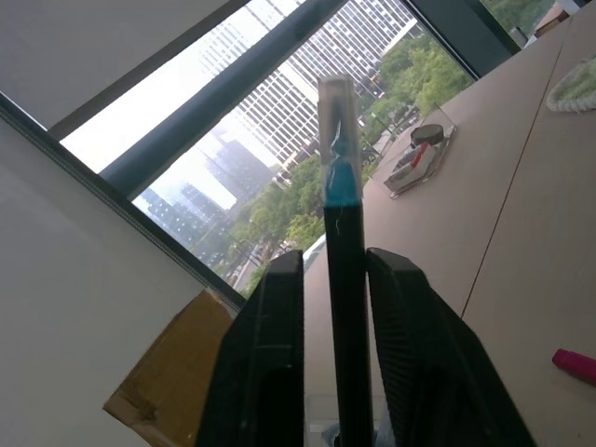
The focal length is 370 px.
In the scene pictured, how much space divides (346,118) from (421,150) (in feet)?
1.684

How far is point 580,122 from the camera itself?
314 mm

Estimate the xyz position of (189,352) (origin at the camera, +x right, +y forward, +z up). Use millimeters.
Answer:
(-109, 366, -128)

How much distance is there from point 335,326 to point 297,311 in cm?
3.0

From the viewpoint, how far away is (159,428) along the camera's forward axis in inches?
13.27

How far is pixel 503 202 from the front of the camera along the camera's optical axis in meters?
0.317

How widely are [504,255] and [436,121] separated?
41.1 cm

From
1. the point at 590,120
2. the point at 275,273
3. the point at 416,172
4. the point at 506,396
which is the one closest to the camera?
the point at 506,396

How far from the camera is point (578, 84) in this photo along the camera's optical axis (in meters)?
0.348

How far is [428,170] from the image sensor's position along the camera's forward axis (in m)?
0.551

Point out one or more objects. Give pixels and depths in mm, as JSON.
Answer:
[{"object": "blue-ended pen", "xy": [344, 280], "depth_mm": 94}]

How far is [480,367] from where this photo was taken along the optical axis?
2.44 inches

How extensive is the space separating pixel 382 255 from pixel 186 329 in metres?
0.328

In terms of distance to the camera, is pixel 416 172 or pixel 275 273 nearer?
pixel 275 273

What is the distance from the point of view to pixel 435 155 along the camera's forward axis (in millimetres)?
559

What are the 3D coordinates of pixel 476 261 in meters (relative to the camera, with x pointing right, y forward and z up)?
(0.139, 0.286, -0.028)

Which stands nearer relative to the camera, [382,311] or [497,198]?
[382,311]

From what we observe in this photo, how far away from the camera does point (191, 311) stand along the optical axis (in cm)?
38.5
